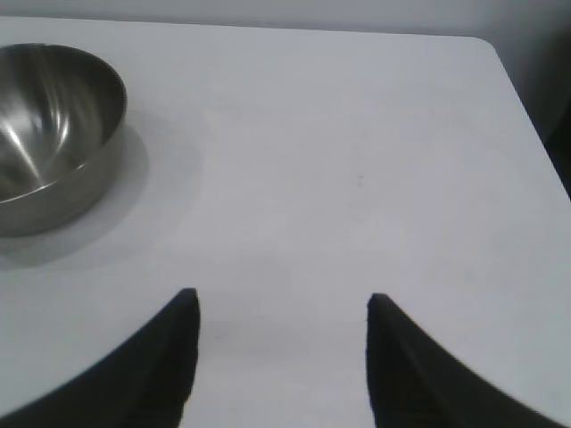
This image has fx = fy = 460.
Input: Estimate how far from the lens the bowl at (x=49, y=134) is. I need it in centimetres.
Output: I'd estimate 48.2 centimetres.
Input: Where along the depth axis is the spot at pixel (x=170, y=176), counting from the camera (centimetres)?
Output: About 46.0 centimetres from the camera.
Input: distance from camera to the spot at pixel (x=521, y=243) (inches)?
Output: It's 16.4 inches away.
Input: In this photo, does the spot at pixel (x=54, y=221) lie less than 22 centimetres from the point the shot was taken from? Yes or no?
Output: no
